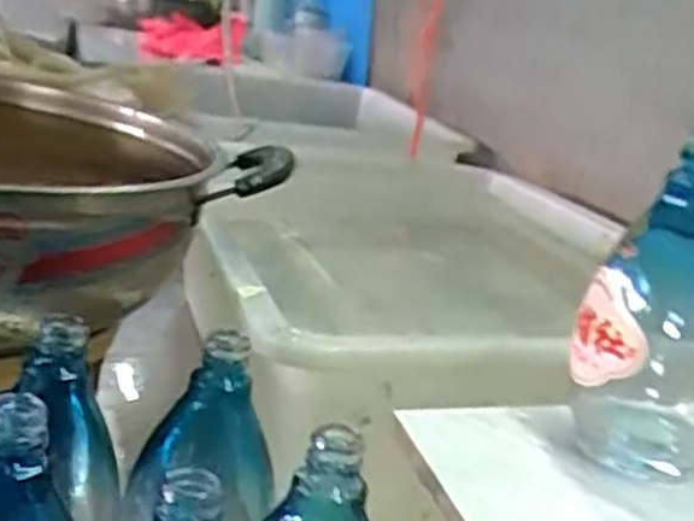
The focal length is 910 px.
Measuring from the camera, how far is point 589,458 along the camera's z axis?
405 millimetres

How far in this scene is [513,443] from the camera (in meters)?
0.410

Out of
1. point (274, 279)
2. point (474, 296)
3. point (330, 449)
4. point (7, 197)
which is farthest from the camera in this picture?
point (474, 296)

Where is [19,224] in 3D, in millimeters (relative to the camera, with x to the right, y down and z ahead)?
(-165, -18, 461)

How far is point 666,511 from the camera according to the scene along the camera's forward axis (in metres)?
0.376

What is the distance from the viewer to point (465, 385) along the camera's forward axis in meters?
0.506

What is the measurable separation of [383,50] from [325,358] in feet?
5.402

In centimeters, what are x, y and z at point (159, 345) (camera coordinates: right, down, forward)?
(-18.5, 8.4, 90.4)

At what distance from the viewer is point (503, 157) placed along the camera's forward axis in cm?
131.6

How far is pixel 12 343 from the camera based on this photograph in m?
0.502

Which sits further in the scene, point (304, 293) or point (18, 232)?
point (304, 293)

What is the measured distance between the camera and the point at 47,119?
0.839 metres

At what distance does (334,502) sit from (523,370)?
185mm

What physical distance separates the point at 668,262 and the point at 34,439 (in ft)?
0.854

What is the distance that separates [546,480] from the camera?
0.383 meters

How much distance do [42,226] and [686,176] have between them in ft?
1.016

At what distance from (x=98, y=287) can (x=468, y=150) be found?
0.875m

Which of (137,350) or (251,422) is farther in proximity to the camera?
(137,350)

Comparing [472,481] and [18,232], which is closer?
[472,481]

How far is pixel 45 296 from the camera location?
483mm

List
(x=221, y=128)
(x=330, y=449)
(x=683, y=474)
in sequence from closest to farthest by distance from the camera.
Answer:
(x=330, y=449) → (x=683, y=474) → (x=221, y=128)

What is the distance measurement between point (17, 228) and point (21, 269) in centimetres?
2.2

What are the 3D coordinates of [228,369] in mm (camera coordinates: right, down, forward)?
(-58, 53, 444)
